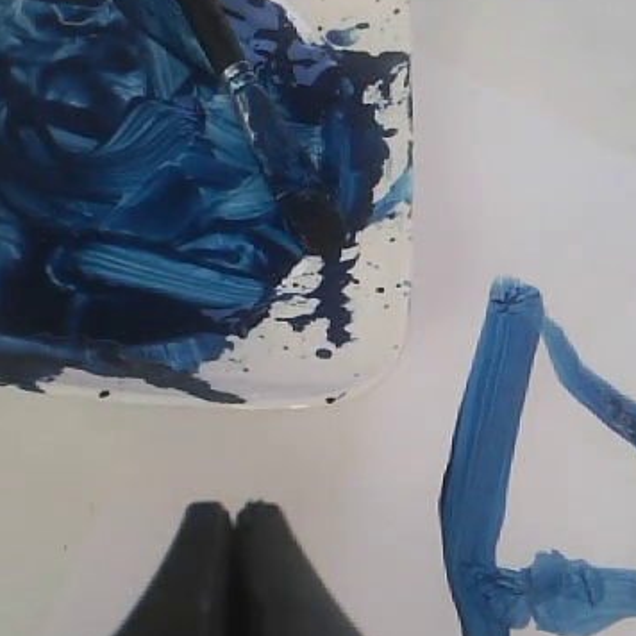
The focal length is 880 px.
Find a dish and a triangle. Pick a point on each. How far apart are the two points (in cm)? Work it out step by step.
Dish: at (368, 313), depth ~ 28.6 cm
Triangle: at (485, 463), depth ~ 29.5 cm
Offset in the image plane ~ 6.4 cm
Depth offset = 29.5 - 28.6 = 0.9 cm
Total distance = sqrt(offset in the image plane**2 + depth offset**2) = sqrt(6.4**2 + 0.9**2) = 6.5 cm
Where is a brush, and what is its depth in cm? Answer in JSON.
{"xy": [225, 50], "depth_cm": 32.4}
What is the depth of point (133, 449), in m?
0.266
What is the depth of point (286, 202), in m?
0.312
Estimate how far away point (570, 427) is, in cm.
31.0
